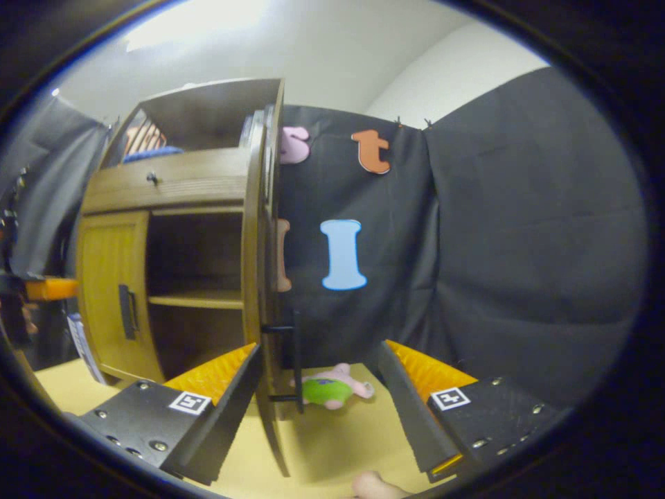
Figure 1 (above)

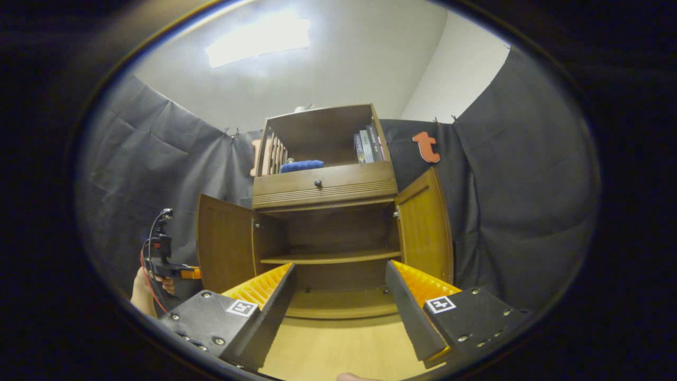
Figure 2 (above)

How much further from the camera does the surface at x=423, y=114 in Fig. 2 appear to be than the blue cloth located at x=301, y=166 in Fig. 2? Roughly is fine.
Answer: around 1.14m
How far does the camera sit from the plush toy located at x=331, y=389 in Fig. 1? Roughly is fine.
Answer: around 0.49m
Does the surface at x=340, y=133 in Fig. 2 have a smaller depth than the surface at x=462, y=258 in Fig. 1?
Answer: no
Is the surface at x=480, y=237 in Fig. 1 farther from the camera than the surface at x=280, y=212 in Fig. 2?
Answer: yes
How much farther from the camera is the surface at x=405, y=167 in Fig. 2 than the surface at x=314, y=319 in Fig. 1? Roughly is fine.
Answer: 0.22m
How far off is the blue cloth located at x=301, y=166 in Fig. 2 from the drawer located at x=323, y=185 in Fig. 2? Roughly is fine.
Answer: around 0.14m
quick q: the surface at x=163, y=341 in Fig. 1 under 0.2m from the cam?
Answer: no
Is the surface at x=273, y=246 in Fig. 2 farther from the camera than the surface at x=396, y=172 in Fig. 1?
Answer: no
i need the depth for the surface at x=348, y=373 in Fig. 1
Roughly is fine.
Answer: around 0.65m
